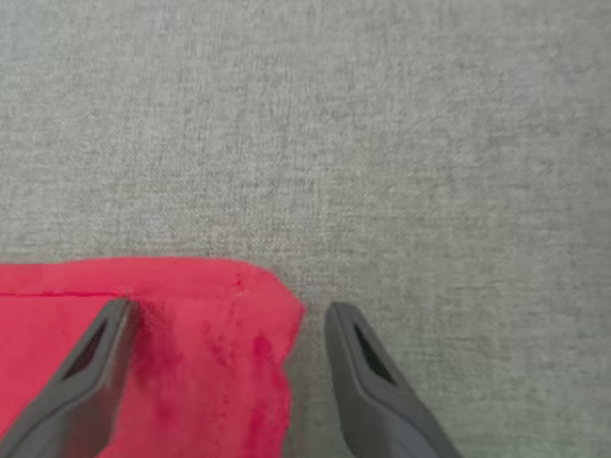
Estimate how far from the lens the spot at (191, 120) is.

Estimated at 0.140m.

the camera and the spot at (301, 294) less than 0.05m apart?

No

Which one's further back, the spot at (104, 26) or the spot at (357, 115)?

The farther one is the spot at (104, 26).

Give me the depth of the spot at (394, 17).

It's about 0.145m away.

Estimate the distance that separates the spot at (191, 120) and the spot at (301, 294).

Around 0.061m.

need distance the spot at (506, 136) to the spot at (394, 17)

That's roughly 0.049m.

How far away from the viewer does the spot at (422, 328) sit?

Close to 0.107m.

